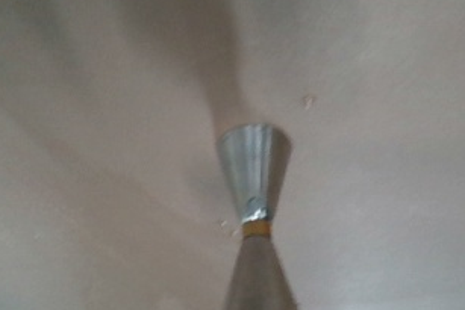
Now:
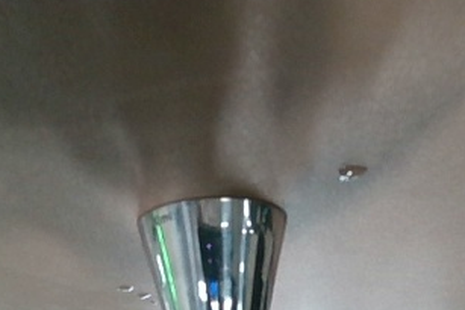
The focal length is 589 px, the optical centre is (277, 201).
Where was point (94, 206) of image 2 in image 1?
[192, 134]
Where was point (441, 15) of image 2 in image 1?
[299, 6]
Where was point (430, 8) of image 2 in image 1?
[293, 3]
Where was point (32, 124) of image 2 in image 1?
[163, 79]
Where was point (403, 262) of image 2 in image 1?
[386, 190]
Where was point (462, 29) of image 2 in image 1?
[310, 11]
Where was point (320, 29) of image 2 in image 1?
[258, 18]
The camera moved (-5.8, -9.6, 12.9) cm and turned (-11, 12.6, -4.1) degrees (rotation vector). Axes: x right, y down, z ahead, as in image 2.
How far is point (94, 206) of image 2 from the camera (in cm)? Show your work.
In image 1: (192, 134)
Lens distortion: small
Corrected for the turn = (192, 134) rotated by (11, -12.6, 4.1) degrees = (56, -4)
Disparity in y = -4 − 206 = -210 px
Pixels from centre = -4 − 201 = -205 px
Depth = (focal length × move down − pixels from centre × move ahead) / disparity = (589 × (-9.6) − (-205) × 12.9) / (-210) = (-5654.4 − (-2644.5)) / (-210) = -3009.9 / (-210) = 14.3 cm
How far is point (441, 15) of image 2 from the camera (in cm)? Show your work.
In image 1: (299, 6)
Lens distortion: small
Corrected for the turn = (299, 6) rotated by (11, -12.6, 4.1) degrees = (184, -137)
Disparity in x = 184 − 441 = -257 px
Pixels from centre = 184 − 277 = -93 px
Depth = (focal length × move right − pixels from centre × move ahead) / disparity = (589 × (-5.8) − (-93) × 12.9) / (-257) = (-3416.2 − (-1199.7)) / (-257) = -2216.5 / (-257) = 8.6 cm
